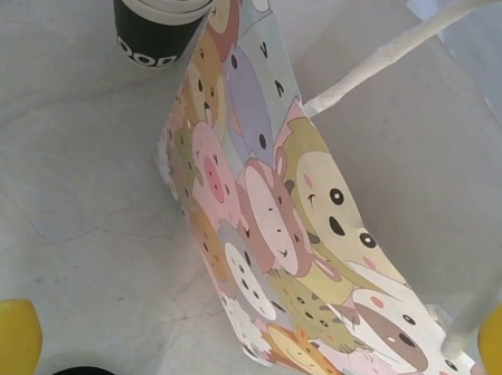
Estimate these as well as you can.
From the camera's view, is the cartoon-printed paper bag at pixel (315,299) positioned to the right of the gripper? (Y/N)

Y

Would the gripper fingertips overshoot the cartoon-printed paper bag at pixel (315,299) given a forward move of 1 inch? (Y/N)

N

